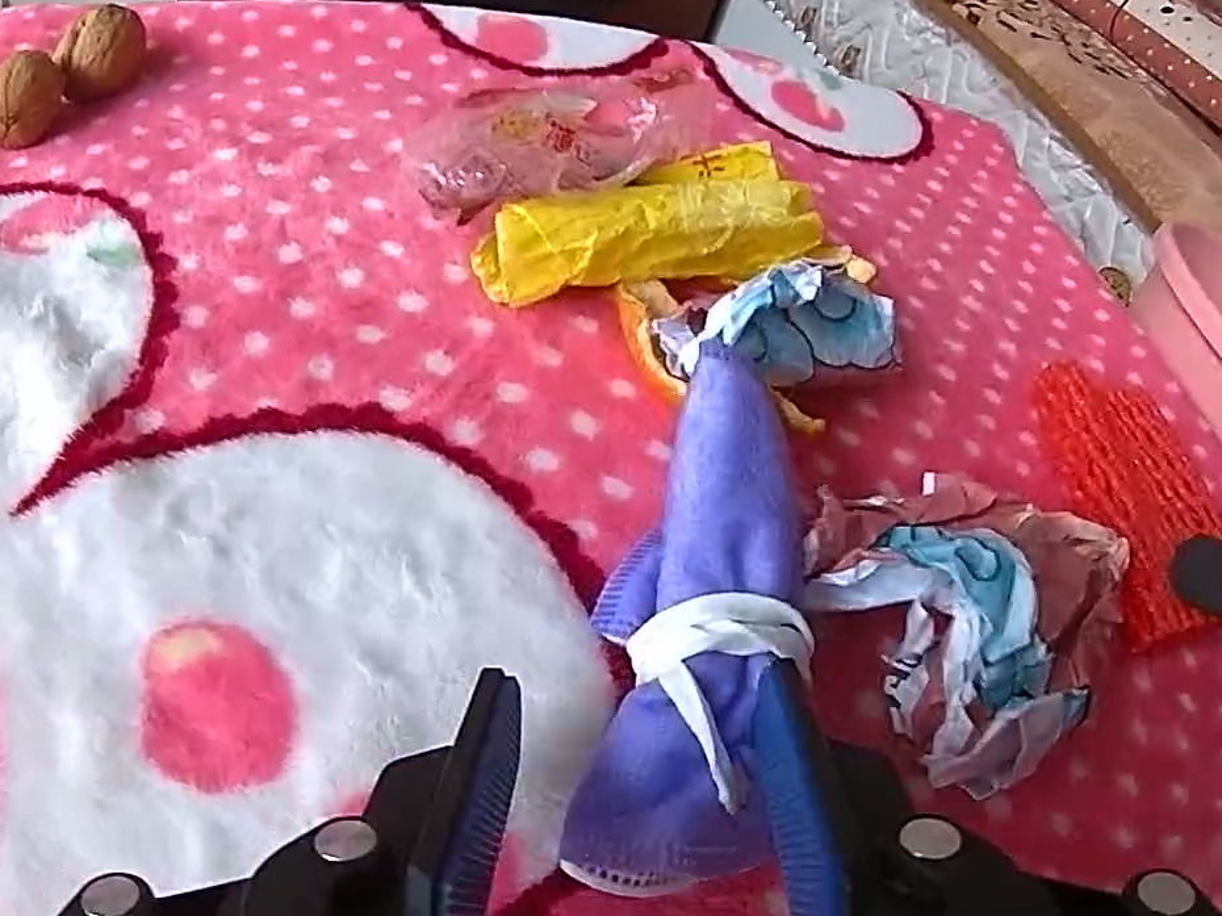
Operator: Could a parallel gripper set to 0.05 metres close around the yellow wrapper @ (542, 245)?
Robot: Yep.
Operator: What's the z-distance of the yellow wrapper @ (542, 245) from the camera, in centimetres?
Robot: Close to 18.3 centimetres.
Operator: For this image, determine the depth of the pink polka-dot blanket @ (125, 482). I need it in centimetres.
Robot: It's 14.0 centimetres away.
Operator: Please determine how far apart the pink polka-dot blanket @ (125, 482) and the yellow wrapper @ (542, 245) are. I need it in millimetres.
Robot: That's roughly 107 millimetres.
